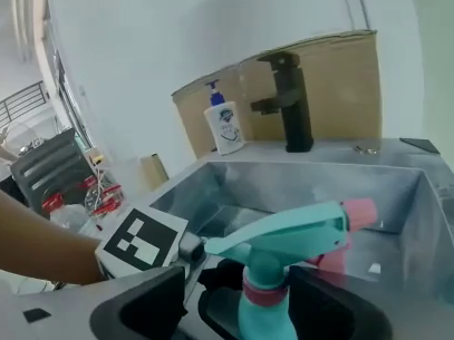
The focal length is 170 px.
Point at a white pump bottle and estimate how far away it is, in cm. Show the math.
Location: (223, 124)
Opposite edges: (207, 124), (237, 114)
Apparent size = sqrt((237 - 207)**2 + (124 - 114)**2) = 32 px
Physical size ~ 7.4 cm
Depth = focal length * physical size / apparent size = 170 * 7.4 / 32 = 39.3 cm
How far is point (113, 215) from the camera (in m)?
0.671
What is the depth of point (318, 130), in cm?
35.2
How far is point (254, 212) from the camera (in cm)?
40.6
